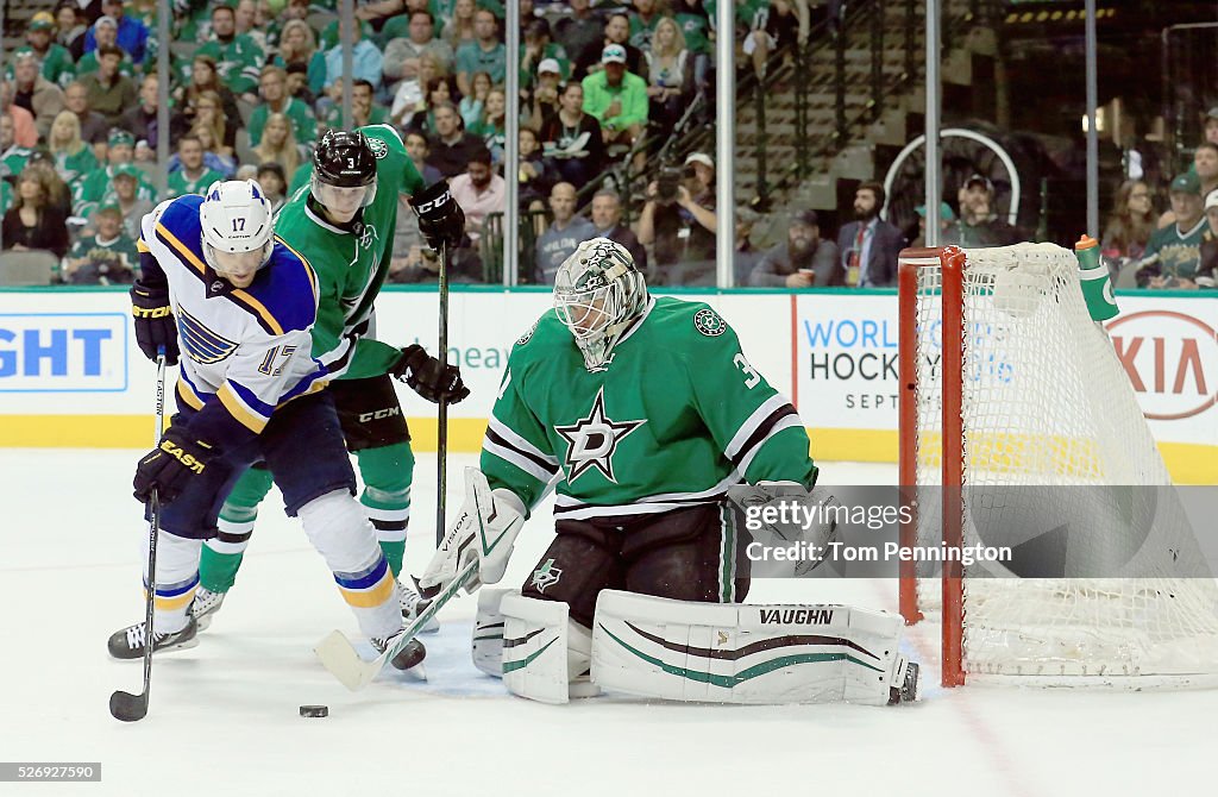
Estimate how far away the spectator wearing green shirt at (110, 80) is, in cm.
1689.1
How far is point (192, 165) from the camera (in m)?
16.406
